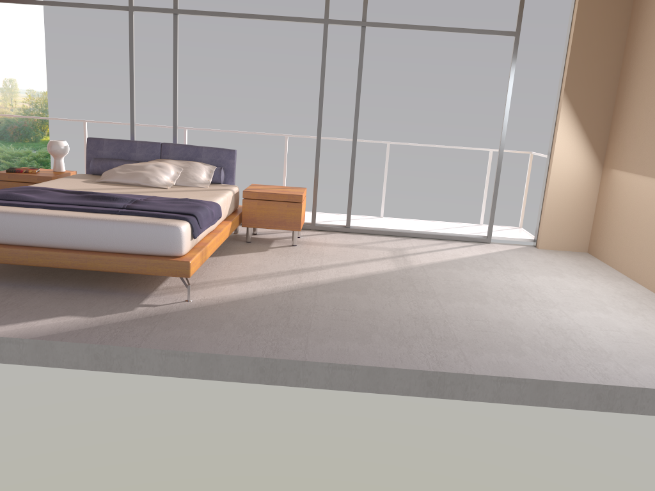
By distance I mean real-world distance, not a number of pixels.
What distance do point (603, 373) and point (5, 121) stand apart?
24996 mm

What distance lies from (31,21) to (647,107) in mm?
24107

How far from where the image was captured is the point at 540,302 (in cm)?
475

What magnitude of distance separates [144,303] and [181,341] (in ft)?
2.40

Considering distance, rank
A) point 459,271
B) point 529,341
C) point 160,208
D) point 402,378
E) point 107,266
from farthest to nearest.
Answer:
point 459,271, point 160,208, point 107,266, point 529,341, point 402,378

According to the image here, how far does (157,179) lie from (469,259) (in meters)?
3.34

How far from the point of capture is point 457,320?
4.20 meters

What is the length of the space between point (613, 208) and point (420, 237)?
2.13 meters

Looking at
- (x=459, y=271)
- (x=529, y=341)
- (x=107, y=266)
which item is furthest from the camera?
(x=459, y=271)

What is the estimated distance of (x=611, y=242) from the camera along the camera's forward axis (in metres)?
6.16

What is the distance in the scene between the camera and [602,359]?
3.68 metres

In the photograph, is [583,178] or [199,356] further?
[583,178]

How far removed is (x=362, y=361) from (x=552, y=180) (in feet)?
13.8

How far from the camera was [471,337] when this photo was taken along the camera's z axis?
3.90 metres

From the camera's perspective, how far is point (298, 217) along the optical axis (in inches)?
234

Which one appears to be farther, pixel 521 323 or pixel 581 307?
pixel 581 307

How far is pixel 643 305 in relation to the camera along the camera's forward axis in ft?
15.9

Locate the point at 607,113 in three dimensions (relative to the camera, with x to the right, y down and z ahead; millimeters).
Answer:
(3147, -1482, 6365)

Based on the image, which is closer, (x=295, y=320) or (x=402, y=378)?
(x=402, y=378)

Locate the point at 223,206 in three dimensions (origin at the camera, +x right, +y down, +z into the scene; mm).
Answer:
(-997, -377, 5440)

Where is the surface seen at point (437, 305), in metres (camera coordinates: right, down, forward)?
(0.88, 0.48, 4.51)

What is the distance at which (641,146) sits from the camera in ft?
18.7

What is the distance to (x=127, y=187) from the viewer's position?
5.61m
